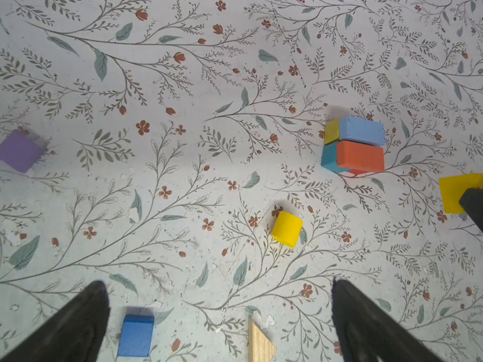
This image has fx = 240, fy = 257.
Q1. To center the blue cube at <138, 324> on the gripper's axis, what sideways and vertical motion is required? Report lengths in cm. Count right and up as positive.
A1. (-8.2, -15.6)

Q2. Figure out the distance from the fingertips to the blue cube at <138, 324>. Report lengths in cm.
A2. 19.4

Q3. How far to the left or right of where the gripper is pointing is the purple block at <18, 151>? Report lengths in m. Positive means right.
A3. -0.206

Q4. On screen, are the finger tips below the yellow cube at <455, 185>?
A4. yes

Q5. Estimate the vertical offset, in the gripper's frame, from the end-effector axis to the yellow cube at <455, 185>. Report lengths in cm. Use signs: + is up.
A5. -2.4

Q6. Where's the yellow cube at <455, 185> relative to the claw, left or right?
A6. right

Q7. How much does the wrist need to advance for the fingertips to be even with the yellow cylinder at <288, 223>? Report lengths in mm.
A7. 156

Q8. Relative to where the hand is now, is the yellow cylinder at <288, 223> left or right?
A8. right

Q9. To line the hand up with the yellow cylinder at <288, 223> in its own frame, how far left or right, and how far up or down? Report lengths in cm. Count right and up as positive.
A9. (8.0, -10.2)

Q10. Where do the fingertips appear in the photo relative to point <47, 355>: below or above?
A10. above

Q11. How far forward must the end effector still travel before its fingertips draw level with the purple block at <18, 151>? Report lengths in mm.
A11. 161

